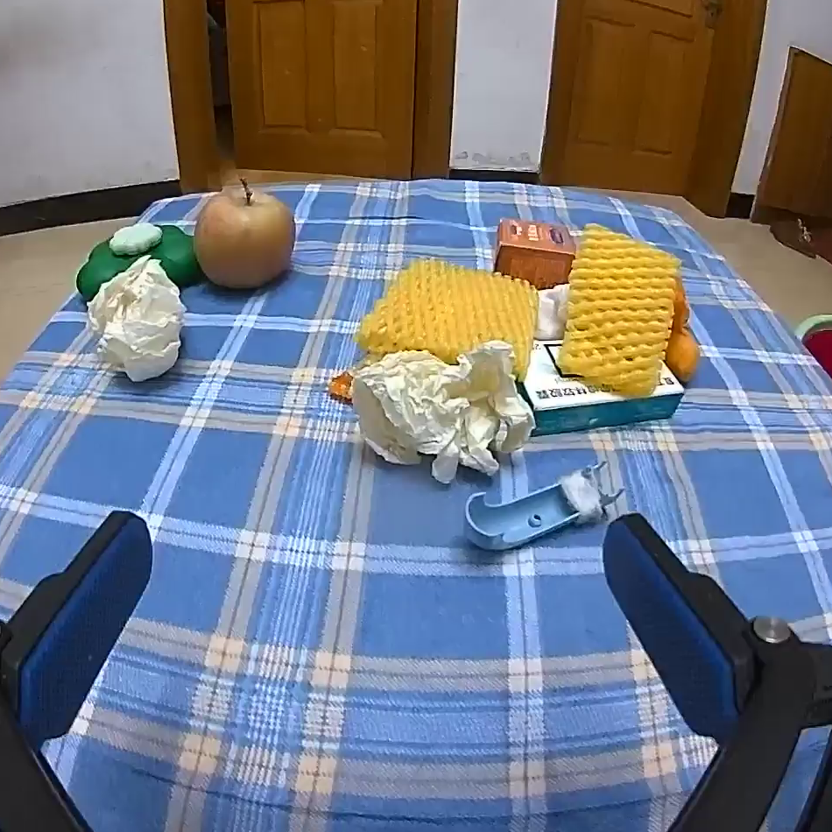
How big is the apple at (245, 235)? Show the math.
Physical span ≈ 6.8 cm
Edges: (219, 285), (268, 194)
Apparent span = √((268 − 219)² + (285 − 194)²) = 103 px
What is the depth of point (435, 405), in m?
0.213
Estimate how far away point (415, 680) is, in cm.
15.7
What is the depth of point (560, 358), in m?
0.253
